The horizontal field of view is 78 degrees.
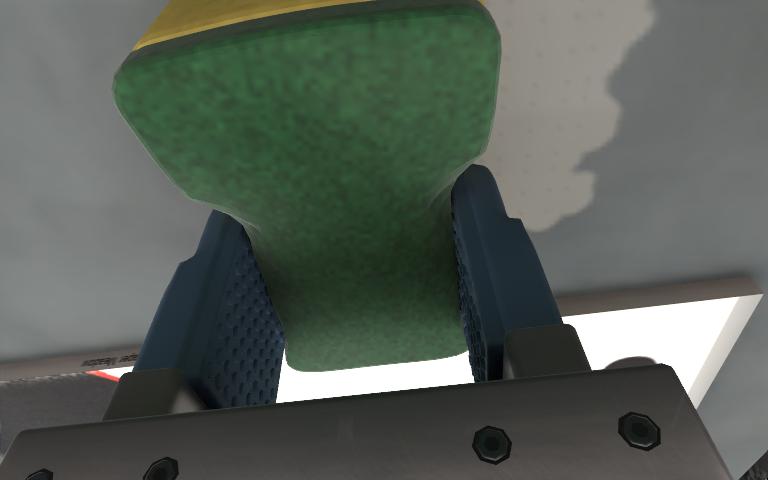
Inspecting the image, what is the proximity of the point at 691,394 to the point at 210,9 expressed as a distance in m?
0.23

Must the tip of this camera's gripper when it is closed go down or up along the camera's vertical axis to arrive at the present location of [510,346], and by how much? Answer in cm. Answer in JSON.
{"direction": "down", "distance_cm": 1.8}

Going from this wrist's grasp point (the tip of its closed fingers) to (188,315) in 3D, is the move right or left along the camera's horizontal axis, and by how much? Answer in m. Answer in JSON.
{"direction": "left", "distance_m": 0.031}

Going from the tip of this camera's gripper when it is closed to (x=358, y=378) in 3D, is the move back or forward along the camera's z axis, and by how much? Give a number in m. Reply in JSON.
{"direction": "forward", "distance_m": 0.054}

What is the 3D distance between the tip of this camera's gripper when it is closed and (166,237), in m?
0.06

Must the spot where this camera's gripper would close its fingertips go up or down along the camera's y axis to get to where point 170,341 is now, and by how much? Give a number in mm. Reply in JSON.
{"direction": "down", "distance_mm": 20}

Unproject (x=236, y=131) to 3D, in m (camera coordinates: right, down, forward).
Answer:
(-0.026, -0.019, 0.085)

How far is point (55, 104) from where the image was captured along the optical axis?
115mm

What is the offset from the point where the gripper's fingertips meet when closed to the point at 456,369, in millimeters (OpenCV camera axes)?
(34, 51, 52)

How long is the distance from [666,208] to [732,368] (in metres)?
0.11

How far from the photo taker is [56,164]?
12.6 cm

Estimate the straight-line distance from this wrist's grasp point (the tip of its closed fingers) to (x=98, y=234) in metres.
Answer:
0.08

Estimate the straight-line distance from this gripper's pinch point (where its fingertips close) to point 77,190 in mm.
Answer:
80

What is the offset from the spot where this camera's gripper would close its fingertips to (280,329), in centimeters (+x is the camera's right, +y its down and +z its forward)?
(-2.1, 2.5, -0.4)

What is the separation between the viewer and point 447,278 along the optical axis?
0.383 feet

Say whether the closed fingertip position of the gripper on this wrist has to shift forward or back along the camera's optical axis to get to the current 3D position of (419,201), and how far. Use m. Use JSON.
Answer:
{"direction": "back", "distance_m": 0.032}

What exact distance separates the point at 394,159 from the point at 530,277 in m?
0.03

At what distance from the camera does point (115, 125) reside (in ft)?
0.39

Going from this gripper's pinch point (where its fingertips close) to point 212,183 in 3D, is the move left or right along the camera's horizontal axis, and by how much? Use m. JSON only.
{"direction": "left", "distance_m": 0.028}

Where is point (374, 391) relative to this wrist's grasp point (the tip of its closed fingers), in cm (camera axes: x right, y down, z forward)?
(0.2, 6.2, 6.1)
